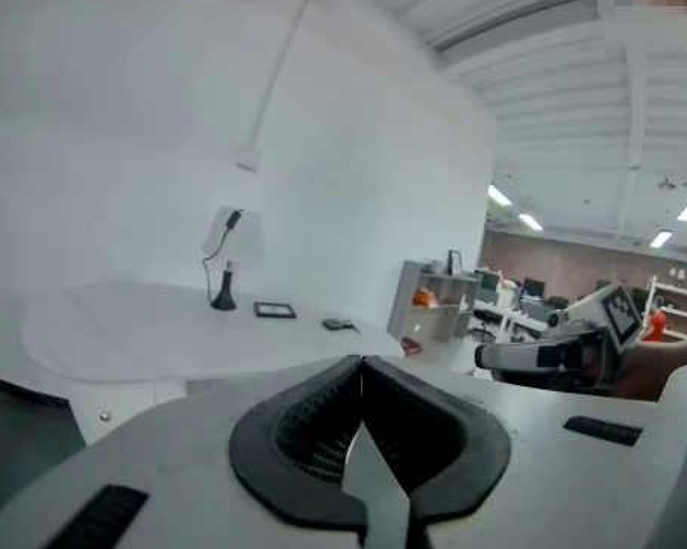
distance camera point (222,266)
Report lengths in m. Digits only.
0.921
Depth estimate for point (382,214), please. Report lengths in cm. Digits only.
124.0
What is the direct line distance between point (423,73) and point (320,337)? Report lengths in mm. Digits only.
1668
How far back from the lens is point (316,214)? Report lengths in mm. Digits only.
1058
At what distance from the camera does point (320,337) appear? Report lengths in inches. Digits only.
31.3
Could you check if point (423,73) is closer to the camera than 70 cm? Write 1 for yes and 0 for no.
0
